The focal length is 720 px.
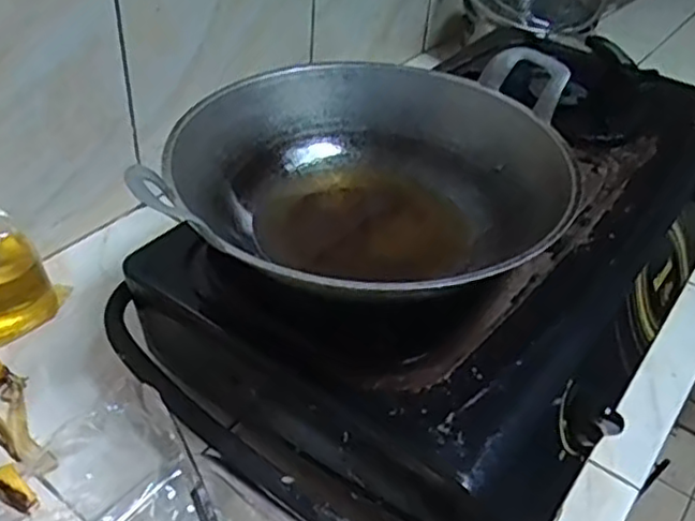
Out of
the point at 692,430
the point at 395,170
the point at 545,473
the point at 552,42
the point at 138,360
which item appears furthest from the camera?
the point at 692,430

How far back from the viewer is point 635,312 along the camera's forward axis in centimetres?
64.3

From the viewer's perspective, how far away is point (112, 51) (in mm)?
704

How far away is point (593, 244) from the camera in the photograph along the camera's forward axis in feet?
2.092

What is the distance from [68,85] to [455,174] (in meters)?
0.375

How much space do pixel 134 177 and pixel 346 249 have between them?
19.5cm

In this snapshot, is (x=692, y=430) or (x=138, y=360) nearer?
(x=138, y=360)

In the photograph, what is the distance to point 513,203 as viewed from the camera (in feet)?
1.861

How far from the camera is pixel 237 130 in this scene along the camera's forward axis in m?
0.605

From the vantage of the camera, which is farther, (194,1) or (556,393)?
(194,1)

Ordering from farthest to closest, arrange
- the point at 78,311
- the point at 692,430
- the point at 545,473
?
the point at 692,430
the point at 78,311
the point at 545,473

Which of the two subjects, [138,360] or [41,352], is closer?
[138,360]

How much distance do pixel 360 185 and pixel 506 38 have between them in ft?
1.459

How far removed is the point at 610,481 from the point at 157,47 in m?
0.586

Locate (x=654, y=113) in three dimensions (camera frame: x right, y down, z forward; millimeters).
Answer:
(393, -188, 923)

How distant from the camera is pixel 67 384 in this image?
2.272ft

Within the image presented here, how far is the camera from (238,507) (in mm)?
522

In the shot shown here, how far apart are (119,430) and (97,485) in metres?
0.045

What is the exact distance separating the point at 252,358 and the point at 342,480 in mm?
113

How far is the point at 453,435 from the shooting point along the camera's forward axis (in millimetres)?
477

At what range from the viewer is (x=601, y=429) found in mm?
534

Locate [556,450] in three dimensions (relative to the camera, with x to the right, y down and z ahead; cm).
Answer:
(15.2, 13.9, 52.7)

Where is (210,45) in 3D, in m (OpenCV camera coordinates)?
(-0.147, -0.232, 0.778)
